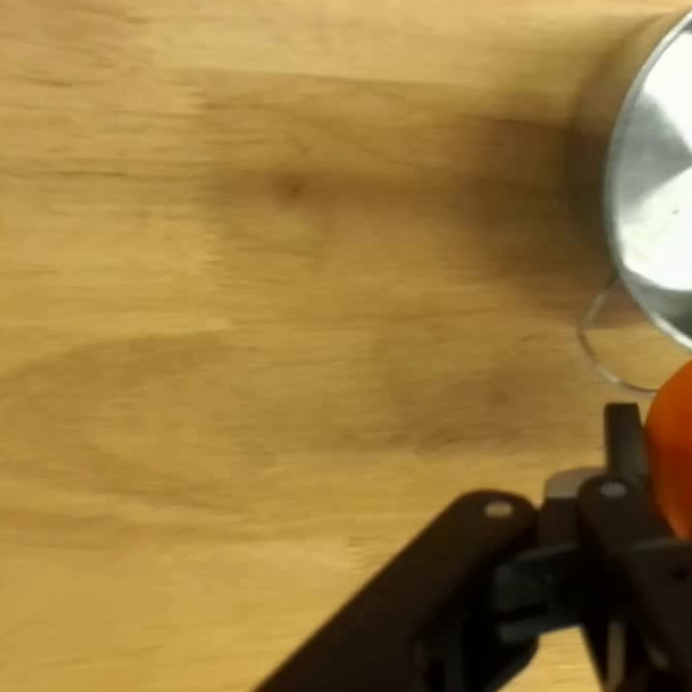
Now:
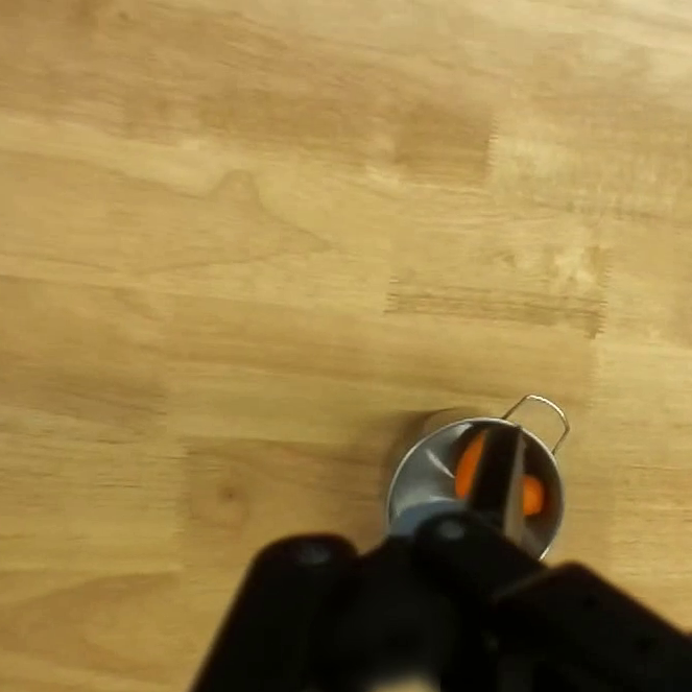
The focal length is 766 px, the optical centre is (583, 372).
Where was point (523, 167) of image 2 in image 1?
out of view
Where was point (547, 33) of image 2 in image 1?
out of view
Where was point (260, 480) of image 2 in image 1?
[344, 161]
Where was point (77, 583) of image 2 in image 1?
[56, 354]
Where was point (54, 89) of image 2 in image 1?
out of view
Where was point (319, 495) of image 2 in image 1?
[455, 189]
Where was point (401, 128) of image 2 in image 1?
out of view
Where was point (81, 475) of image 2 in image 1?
[11, 151]
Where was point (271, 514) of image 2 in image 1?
[373, 226]
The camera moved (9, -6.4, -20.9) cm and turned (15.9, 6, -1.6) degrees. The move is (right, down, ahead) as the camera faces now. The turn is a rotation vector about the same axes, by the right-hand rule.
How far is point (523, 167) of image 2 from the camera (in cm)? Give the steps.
Match in image 1: out of view, so can't triangulate
Depth by eye ~ 47.1 cm
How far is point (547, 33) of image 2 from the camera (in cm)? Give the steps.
Match in image 1: out of view, so can't triangulate
Depth by eye ~ 46.8 cm
